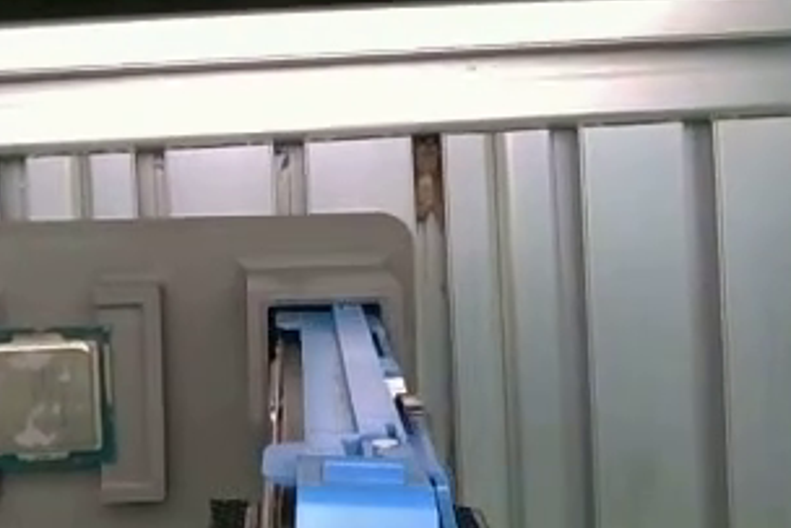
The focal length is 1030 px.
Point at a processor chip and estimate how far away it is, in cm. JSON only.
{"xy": [42, 381], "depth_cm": 27.4}
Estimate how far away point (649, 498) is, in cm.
30.1
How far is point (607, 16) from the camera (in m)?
0.30
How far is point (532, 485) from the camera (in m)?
0.30
